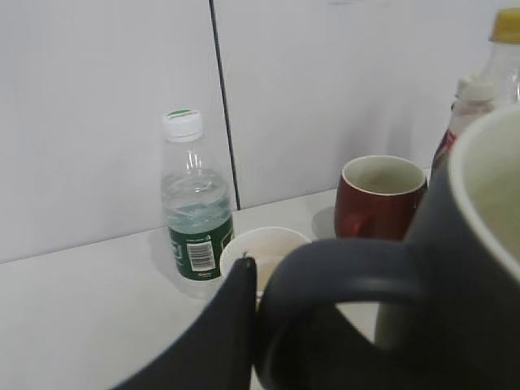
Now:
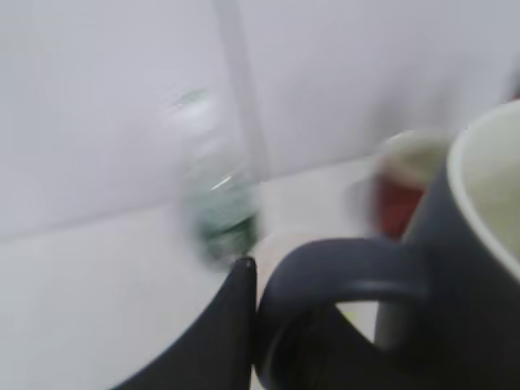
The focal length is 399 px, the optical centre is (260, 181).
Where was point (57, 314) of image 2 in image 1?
[67, 306]
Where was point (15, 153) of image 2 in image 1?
[43, 157]
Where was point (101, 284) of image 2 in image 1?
[111, 282]
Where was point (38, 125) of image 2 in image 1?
[67, 132]
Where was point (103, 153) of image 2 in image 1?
[121, 162]
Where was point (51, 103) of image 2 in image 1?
[81, 113]
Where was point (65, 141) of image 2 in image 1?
[89, 149]
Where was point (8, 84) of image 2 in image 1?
[47, 93]
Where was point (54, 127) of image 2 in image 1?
[81, 135]
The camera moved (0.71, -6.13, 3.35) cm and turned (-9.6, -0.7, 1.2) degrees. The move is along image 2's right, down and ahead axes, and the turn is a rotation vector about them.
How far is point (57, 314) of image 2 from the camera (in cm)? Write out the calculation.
Same point in image 1: (67, 306)
Lens distortion: small
With the camera's turn undone = (67, 306) rotated by (9.6, 0.7, -1.2) degrees = (82, 239)
Parallax in y = 239 − 314 = -75 px
Pixels from centre = 239 − 181 = 58 px
Depth = (focal length × move down − pixels from centre × move ahead) / parallax = (399 × (-6.13) − 58 × 3.35) / (-75) = (-2445.87 − 194.3) / (-75) = -2640.17 / (-75) = 35.2 cm
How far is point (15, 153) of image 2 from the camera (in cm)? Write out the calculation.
Same point in image 1: (43, 157)
Lens distortion: small
With the camera's turn undone = (43, 157) rotated by (9.6, 0.7, -1.2) degrees = (43, 94)
Parallax in y = 94 − 153 = -59 px
Pixels from centre = 94 − 181 = -87 px
Depth = (focal length × move down − pixels from centre × move ahead) / parallax = (399 × (-6.13) − (-87) × 3.35) / (-59) = (-2445.87 − (-291.45)) / (-59) = -2154.42 / (-59) = 36.5 cm
